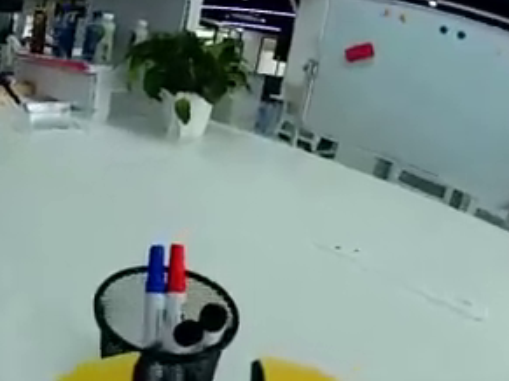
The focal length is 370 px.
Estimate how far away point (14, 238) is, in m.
0.41
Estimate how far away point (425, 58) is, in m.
1.07
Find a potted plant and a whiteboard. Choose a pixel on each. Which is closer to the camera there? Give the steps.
Potted plant: pixel (188, 76), depth ≈ 92.9 cm
Whiteboard: pixel (448, 95), depth ≈ 104.2 cm
Depths: 92.9 < 104.2
Closer to the camera: potted plant
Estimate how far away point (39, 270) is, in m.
0.36
